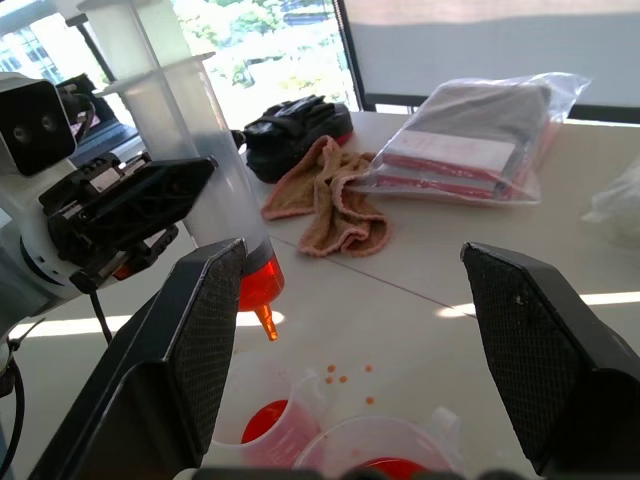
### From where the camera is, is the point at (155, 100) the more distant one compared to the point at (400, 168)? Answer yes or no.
no

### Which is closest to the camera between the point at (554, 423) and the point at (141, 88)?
point at (554, 423)

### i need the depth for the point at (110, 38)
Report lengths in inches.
6.4

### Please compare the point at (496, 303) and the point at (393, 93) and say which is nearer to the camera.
point at (496, 303)

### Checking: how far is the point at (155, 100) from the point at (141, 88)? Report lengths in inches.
0.3

